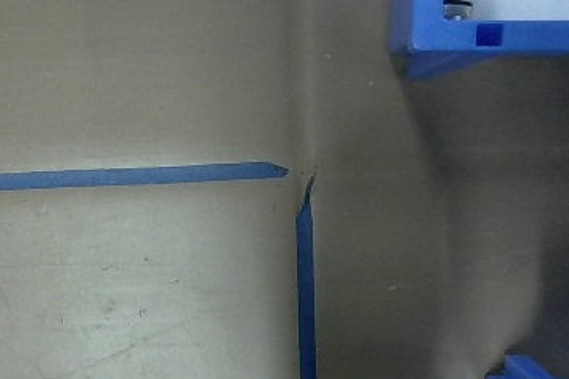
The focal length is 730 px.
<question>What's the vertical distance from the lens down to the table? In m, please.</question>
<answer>0.435</answer>
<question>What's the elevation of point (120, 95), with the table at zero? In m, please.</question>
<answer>0.000</answer>
